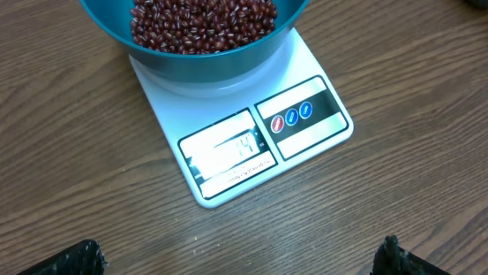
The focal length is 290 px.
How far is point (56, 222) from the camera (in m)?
0.241
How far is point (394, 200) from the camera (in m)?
0.250
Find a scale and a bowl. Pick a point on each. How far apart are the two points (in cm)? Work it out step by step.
Scale: at (248, 124), depth ≈ 24.6 cm
Bowl: at (209, 67), depth ≈ 18.7 cm
Offset in the image plane ≈ 4.0 cm
Depth offset = 24.6 - 18.7 = 5.9 cm
Straight-line distance = √(offset in the image plane² + depth offset²) = √(4.0² + 5.9²) = 7.1 cm
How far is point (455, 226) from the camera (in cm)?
24.4
